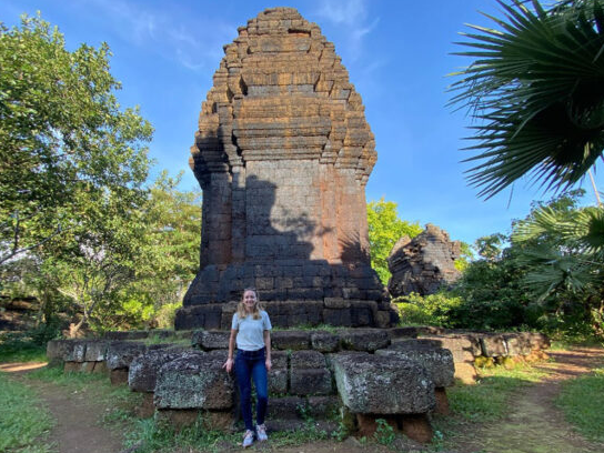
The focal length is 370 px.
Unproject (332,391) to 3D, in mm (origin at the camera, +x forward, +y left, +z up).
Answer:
(3766, -298, -1685)

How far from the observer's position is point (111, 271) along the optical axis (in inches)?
483

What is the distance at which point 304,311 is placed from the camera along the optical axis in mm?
5946

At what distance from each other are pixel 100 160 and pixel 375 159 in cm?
870

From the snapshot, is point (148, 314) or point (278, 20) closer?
point (278, 20)

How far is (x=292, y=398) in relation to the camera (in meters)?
3.62

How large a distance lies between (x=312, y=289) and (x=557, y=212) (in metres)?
6.48

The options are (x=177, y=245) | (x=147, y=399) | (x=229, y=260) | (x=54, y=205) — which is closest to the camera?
(x=147, y=399)

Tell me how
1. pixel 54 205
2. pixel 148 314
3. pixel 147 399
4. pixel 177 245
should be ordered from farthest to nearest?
pixel 177 245, pixel 148 314, pixel 54 205, pixel 147 399

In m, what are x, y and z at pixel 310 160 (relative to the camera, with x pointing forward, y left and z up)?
(7.13, -0.14, 1.28)

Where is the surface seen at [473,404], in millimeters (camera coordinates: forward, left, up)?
(4225, -1877, -1973)

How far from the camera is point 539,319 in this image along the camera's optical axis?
10330 mm

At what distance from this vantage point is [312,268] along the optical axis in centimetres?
655

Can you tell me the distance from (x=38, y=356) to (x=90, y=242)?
12.3 ft

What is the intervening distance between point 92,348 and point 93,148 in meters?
7.56

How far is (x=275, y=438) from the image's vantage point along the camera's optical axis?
299cm

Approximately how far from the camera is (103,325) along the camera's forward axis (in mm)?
13815

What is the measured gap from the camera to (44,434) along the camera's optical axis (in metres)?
3.32

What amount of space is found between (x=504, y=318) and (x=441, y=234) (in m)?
7.61

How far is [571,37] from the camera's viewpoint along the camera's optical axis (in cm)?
359

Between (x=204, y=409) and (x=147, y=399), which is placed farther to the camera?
(x=147, y=399)

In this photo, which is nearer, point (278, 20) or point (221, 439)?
point (221, 439)

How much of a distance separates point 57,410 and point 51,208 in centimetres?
682
